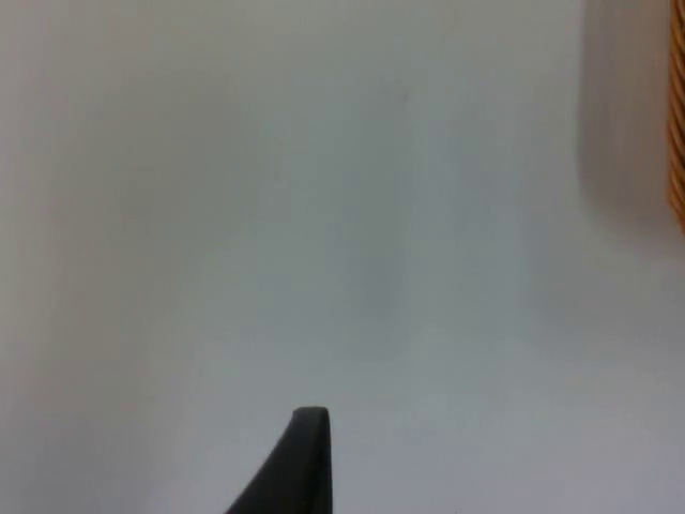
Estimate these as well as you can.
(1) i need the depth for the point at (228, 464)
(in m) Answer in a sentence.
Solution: It's about 0.342 m away.
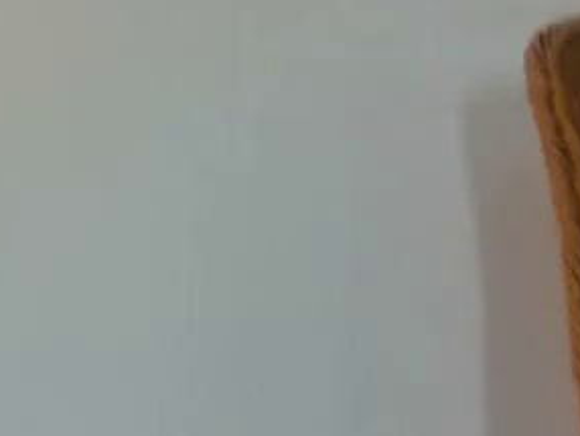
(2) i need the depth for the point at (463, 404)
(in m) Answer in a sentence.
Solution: It's about 0.522 m away.
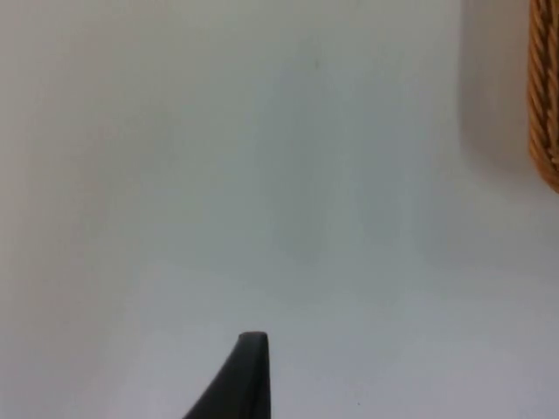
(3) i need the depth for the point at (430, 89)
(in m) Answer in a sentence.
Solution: It's about 0.355 m away.
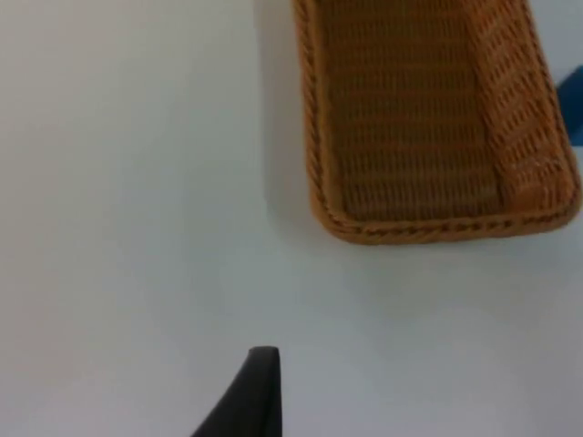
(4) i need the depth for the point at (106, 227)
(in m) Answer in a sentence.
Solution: It's about 0.394 m away.
